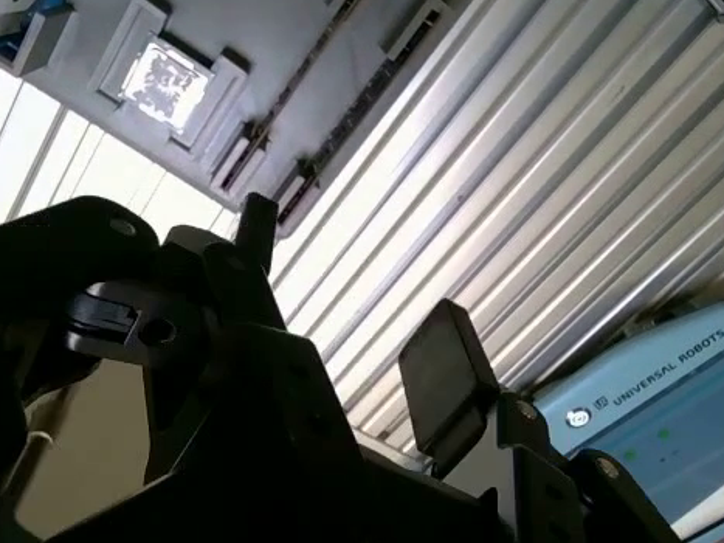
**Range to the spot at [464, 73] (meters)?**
0.341m

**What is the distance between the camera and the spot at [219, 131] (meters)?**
0.333m

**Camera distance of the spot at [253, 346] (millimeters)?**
87mm

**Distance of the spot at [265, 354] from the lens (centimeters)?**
8.6cm

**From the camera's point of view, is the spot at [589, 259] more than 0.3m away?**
yes

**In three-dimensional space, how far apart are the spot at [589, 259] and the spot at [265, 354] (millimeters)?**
357mm

